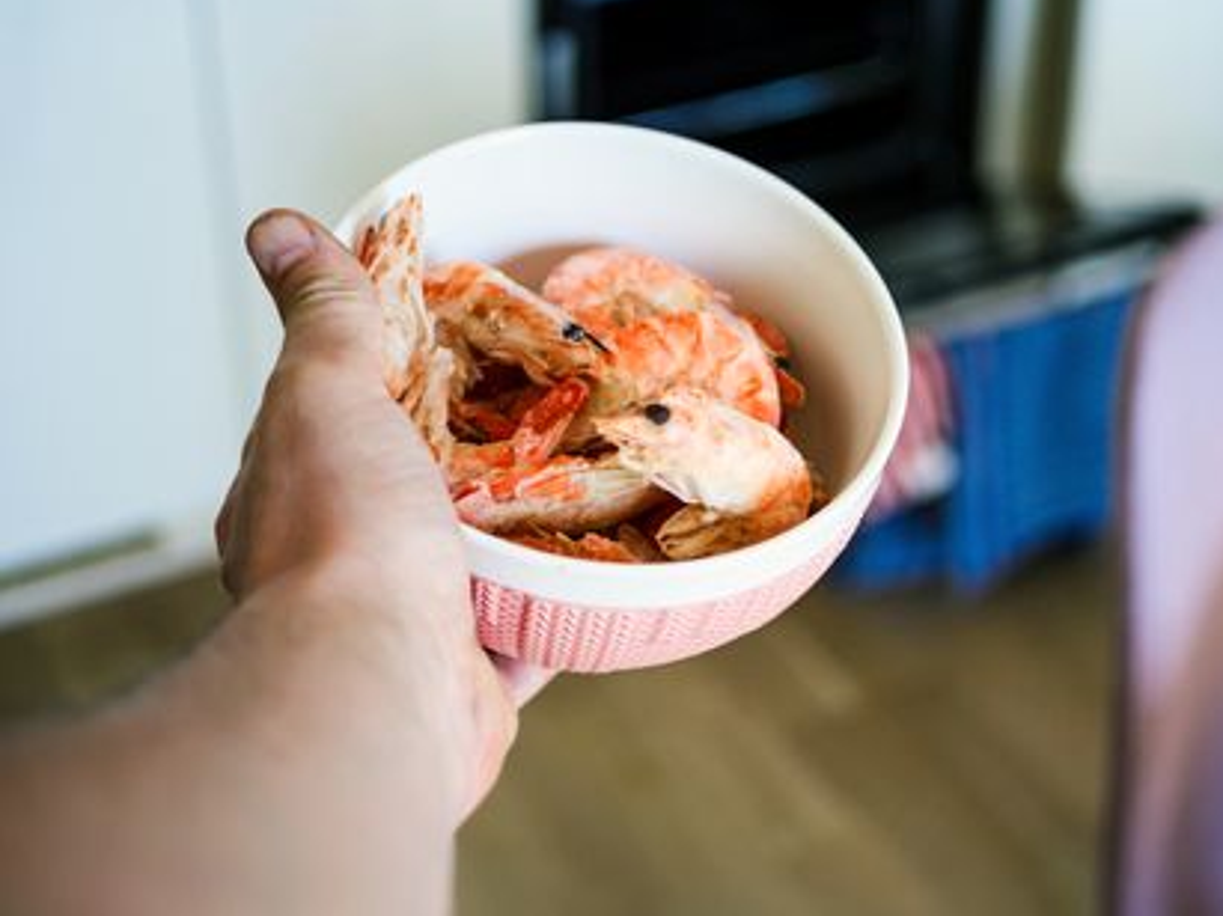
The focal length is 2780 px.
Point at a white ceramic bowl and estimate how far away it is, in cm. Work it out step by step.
Pixel: (742, 260)
Edges: (617, 129), (730, 634)
Span in pixels = √((730 - 617)² + (634 - 129)²) = 517 px
Real span ≈ 12.0 cm
Distance from the camera = focal length × real span / span in pixels = 2780 × 12.0 / 517 = 64.5 cm
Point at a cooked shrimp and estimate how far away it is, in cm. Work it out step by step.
Pixel: (712, 471)
Edges: (605, 417), (798, 521)
Span in pixels = √((798 - 605)² + (521 - 417)²) = 219 px
Real span ≈ 4.6 cm
Distance from the camera = focal length × real span / span in pixels = 2780 × 4.6 / 219 = 58.4 cm
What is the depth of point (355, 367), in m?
0.557
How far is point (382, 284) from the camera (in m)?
0.592
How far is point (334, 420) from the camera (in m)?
0.547
